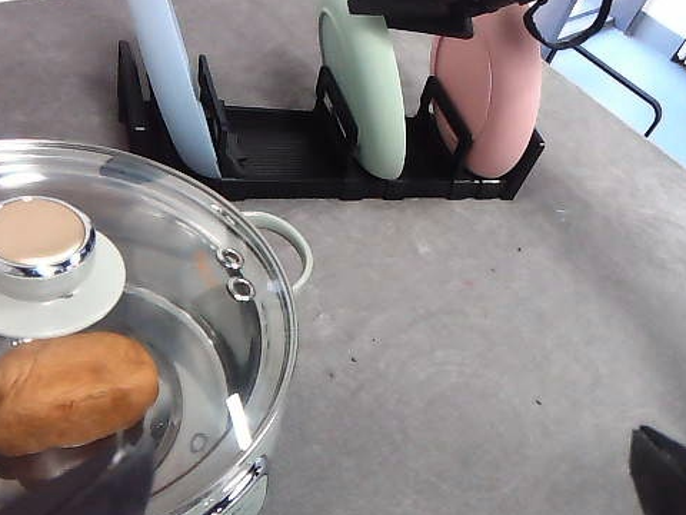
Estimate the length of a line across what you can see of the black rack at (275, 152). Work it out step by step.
Real span ≈ 11.8 cm
Edges: (319, 196), (333, 77)
Span in pixels = sqrt((333 - 319)^2 + (196 - 77)^2) = 120 px
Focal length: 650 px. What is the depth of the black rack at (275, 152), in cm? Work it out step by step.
Depth = focal length * real span / span in pixels = 650 * 11.8 / 120 = 63.9 cm
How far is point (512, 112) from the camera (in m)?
0.615
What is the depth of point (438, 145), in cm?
74.4
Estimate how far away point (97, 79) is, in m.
0.657
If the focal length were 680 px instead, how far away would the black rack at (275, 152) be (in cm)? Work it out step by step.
Depth = focal length * real span / span in pixels = 680 * 11.8 / 120 = 66.9 cm
